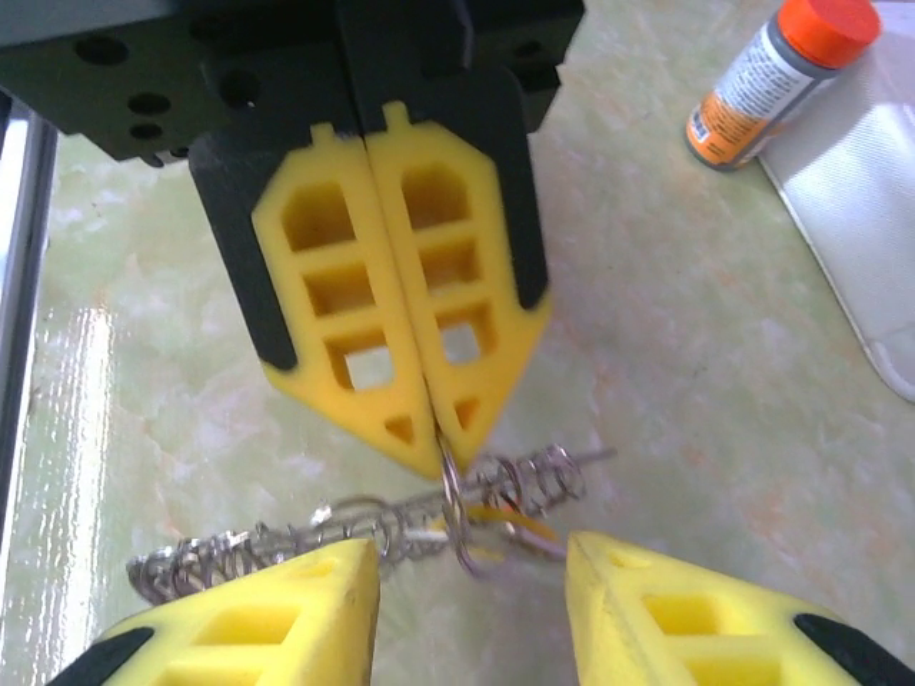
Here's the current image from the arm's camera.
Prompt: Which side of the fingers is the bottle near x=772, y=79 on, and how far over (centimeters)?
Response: 18.0 centimetres to the right

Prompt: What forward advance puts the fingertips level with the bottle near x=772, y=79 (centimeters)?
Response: 28.9 centimetres

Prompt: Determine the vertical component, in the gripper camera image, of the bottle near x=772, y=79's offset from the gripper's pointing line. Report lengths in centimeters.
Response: 7.8 centimetres up

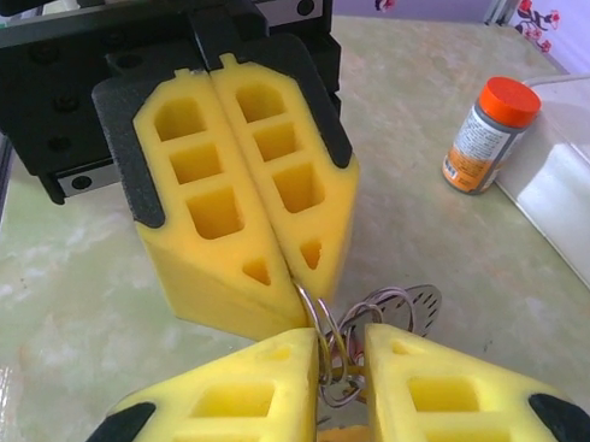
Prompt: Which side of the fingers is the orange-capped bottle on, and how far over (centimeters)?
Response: 13.7 centimetres to the right

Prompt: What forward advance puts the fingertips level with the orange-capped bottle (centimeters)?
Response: 32.2 centimetres

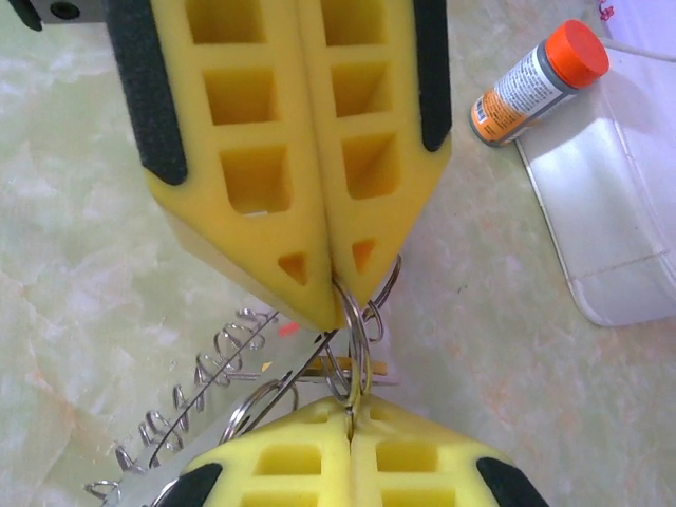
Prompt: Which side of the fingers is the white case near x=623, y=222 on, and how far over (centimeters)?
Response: 23.0 centimetres to the right

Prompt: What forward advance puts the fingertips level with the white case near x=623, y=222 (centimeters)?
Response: 24.5 centimetres

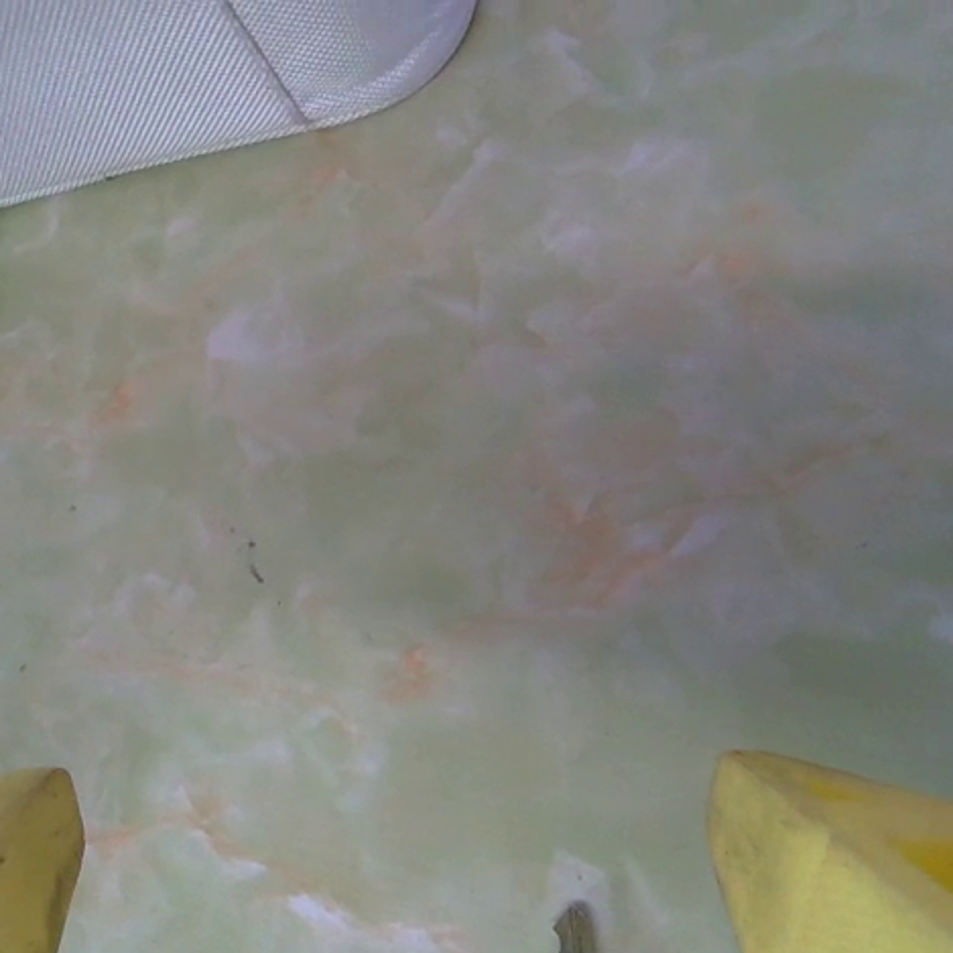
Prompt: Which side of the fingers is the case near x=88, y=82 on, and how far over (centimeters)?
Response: 8.0 centimetres to the left

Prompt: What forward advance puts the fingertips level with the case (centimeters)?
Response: 17.1 centimetres

